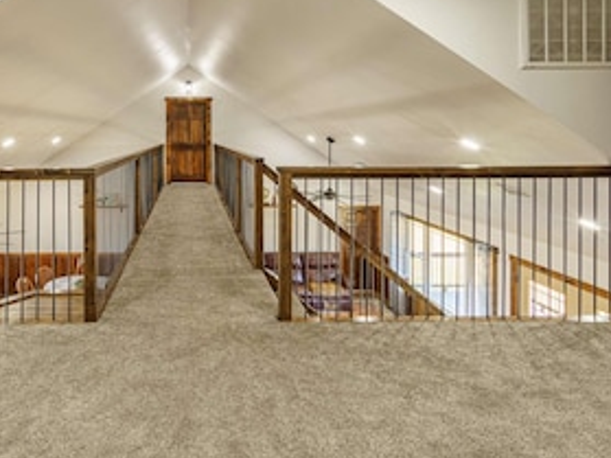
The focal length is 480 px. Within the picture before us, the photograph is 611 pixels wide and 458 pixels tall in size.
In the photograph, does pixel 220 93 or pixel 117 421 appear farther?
pixel 220 93

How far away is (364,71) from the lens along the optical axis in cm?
489

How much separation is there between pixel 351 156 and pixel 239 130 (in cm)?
250

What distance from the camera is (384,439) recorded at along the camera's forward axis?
222 centimetres

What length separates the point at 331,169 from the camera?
10.6 ft

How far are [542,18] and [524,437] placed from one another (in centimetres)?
254

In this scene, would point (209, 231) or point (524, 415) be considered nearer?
point (524, 415)

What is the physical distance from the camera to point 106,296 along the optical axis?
10.9ft

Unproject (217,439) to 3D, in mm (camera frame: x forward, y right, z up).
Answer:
(2053, -386, -789)

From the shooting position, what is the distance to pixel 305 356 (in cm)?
282

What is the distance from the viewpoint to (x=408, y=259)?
10153mm

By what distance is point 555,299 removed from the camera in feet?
22.3

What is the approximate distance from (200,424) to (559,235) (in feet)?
15.3

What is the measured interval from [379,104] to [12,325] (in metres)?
4.44

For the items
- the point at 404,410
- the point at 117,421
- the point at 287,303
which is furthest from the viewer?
the point at 287,303

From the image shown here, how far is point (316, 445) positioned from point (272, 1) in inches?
141

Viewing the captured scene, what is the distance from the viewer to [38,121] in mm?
6518

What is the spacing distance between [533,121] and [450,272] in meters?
5.73

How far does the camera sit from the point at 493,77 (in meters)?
3.51

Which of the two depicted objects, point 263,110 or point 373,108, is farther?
point 263,110

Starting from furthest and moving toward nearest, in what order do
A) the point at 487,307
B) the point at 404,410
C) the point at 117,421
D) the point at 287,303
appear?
the point at 487,307, the point at 287,303, the point at 404,410, the point at 117,421

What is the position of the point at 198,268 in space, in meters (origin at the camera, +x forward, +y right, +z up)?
(4.27, -1.00, -0.31)

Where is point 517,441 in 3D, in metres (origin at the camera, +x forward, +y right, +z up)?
(2.34, 0.75, -0.77)
